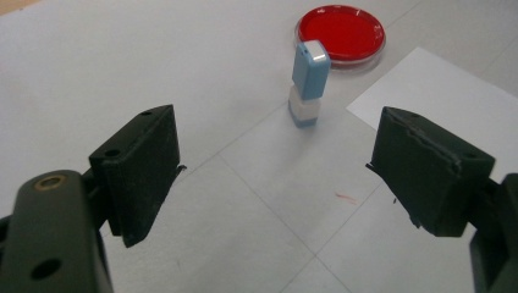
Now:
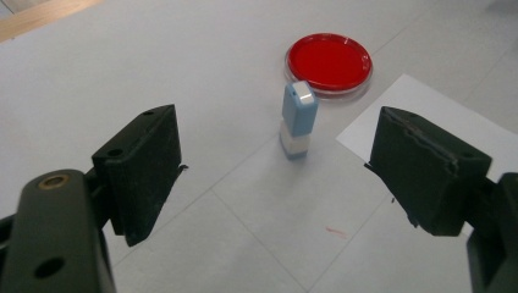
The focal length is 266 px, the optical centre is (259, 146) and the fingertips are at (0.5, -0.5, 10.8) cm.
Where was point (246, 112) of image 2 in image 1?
[254, 82]
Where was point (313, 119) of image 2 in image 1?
[324, 81]
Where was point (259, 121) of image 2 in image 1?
[268, 90]
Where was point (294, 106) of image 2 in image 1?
[305, 65]
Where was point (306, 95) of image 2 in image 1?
[318, 56]
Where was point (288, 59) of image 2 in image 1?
[299, 30]
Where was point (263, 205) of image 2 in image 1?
[271, 170]
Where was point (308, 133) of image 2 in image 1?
[319, 97]
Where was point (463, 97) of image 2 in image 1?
[480, 70]
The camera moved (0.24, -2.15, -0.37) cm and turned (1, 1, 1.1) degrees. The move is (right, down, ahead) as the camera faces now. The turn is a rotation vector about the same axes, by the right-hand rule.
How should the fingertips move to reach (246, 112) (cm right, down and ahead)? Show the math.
In image 1: (254, 82)
Lens distortion: small
Without the rotation = (254, 82) rotated by (-1, -1, -1.1) degrees = (248, 87)
Shift in y = 87 - 112 = -25 px
Pixels from centre = 87 - 146 = -59 px
Depth = (focal length * move down - pixels from centre * move ahead) / shift = (266 * (-2.15) - (-59) * (-0.37)) / (-25) = (-571.9 - 21.83) / (-25) = -593.73 / (-25) = 23.7 cm
Right of the camera = (x - centre x) * depth / focal length = (246 - 259) * 23.7 / 266 = -1.2 cm
Down from the camera = (y - centre y) * depth / focal length = (112 - 146) * 23.7 / 266 = -3.0 cm
Offset = (right, down, depth) - fingertips = (-1.2, -3.0, 23.7) - (0.5, -0.5, 10.8) = (-1.7, -2.5, 12.9) cm
Is that point where the fingertips would close? no
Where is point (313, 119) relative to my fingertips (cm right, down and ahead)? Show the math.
In image 1: (324, 81)
Lens distortion: small
Without the rotation = (324, 81) rotated by (-1, -1, -1.1) degrees = (318, 85)
Shift in y = 85 - 119 = -34 px
Pixels from centre = 85 - 146 = -61 px
Depth = (focal length * move down - pixels from centre * move ahead) / shift = (266 * (-2.15) - (-61) * (-0.37)) / (-34) = (-571.9 - 22.57) / (-34) = -594.47 / (-34) = 17.5 cm
Right of the camera = (x - centre x) * depth / focal length = (313 - 259) * 17.5 / 266 = 3.6 cm
Down from the camera = (y - centre y) * depth / focal length = (119 - 146) * 17.5 / 266 = -1.8 cm
Offset = (right, down, depth) - fingertips = (3.6, -1.8, 17.5) - (0.5, -0.5, 10.8) = (3.1, -1.3, 6.7) cm
Is that point where the fingertips would close? no
